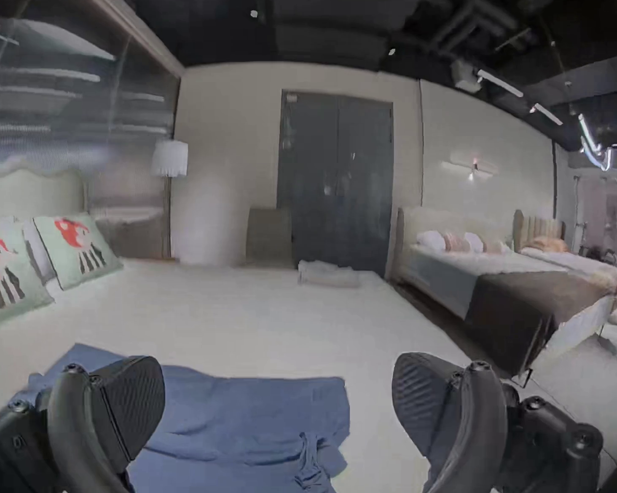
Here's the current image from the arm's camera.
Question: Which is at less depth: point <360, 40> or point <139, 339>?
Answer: point <139, 339>

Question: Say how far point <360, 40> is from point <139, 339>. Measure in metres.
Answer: 3.14

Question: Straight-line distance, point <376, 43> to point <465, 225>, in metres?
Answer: 2.50

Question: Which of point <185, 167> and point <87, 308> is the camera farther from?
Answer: point <185, 167>

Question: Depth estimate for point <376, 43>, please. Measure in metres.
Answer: 2.00

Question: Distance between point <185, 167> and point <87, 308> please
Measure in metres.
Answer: 1.85

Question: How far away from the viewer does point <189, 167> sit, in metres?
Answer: 2.59

